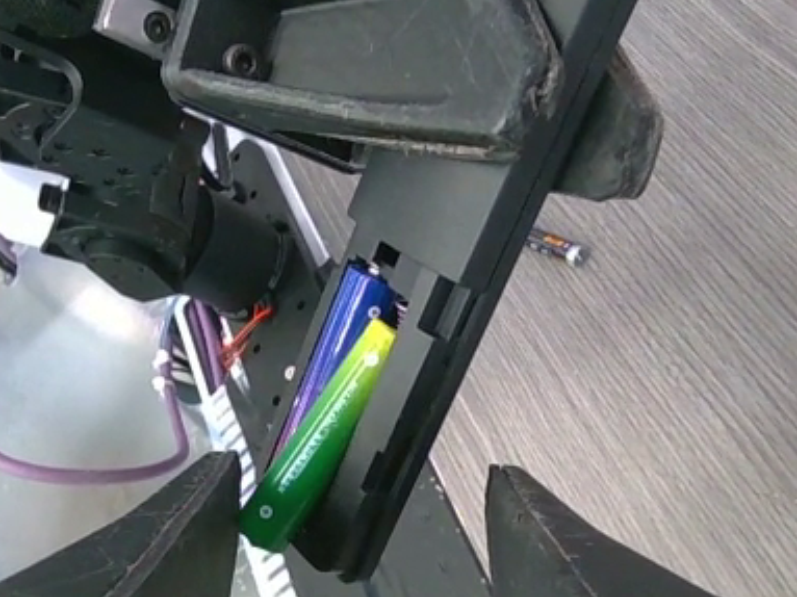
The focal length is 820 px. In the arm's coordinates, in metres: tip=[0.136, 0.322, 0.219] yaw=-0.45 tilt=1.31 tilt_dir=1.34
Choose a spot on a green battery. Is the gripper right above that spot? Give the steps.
Green battery: pixel (300, 475)
Where the gripper would land: (360, 474)
Gap right in the picture ≈ 0.000 m
Gap up in the picture ≈ -0.003 m
Picture right, in the arm's axes = (cos(yaw), sin(yaw)) = (cos(-0.45), sin(-0.45)) = (0.900, -0.435)
Picture up, in the arm's axes = (-sin(yaw), cos(yaw)) = (0.435, 0.900)
Move = gap right × picture right + gap up × picture up = 0.000 × (0.900, -0.435) + (-0.003) × (0.435, 0.900) = (-0.001, -0.003) m
Goal = tip + move = (0.136, 0.322) + (-0.001, -0.003) = (0.135, 0.319) m
Length of the move = √((-0.001)² + (-0.003)²) = 0.003 m
Lined up (within 0.02 m)? 0.003 < 0.02, so yes
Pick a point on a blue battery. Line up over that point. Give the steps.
Blue battery: pixel (365, 298)
Where the gripper would land: (360, 474)
Gap right in the picture ≈ 0.014 m
Gap up in the picture ≈ 0.026 m
Picture right, in the arm's axes = (cos(yaw), sin(yaw)) = (cos(-0.45), sin(-0.45)) = (0.900, -0.435)
Picture up, in the arm's axes = (-sin(yaw), cos(yaw)) = (0.435, 0.900)
Move = gap right × picture right + gap up × picture up = 0.014 × (0.900, -0.435) + 0.026 × (0.435, 0.900) = (0.024, 0.017) m
Goal = tip + move = (0.136, 0.322) + (0.024, 0.017) = (0.160, 0.339) m
Length of the move = √(0.024² + 0.017²) = 0.029 m
Lined up before moving (within 0.02 m)? 0.029 ≥ 0.02, so no
